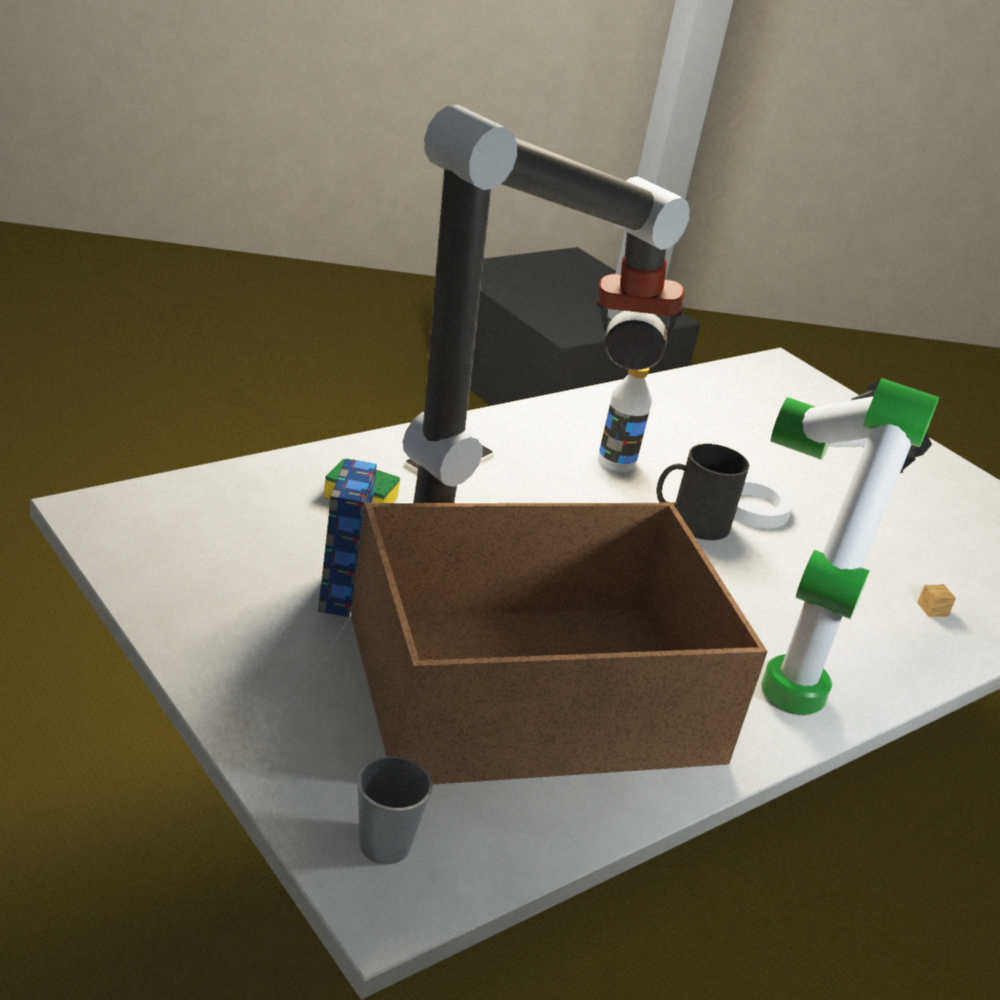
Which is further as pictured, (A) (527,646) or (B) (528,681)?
(A) (527,646)

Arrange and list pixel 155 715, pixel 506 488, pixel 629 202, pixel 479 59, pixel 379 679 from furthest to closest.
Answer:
pixel 479 59, pixel 155 715, pixel 506 488, pixel 629 202, pixel 379 679

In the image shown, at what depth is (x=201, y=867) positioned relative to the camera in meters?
2.184

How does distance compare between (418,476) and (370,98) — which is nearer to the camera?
(418,476)

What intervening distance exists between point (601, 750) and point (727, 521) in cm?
57.9

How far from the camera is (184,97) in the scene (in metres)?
4.101

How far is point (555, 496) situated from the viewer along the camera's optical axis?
1.981 metres

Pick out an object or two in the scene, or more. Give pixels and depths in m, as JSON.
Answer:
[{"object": "box", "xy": [345, 535], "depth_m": 1.588}, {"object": "can", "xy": [636, 340], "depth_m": 1.822}]

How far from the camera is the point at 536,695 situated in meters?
1.393

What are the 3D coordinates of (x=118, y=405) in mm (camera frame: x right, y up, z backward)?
(-991, 245, -3407)

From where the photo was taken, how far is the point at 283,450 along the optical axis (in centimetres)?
196.8

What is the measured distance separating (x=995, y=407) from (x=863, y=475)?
2.996 metres

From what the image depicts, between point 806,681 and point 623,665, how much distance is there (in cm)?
33.5

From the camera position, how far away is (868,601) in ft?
6.151

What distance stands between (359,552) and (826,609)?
56.6 centimetres

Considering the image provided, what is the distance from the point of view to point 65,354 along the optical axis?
359.2 cm

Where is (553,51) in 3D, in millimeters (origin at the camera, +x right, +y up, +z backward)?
(167, 1398, -4091)

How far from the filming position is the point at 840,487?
2149 mm
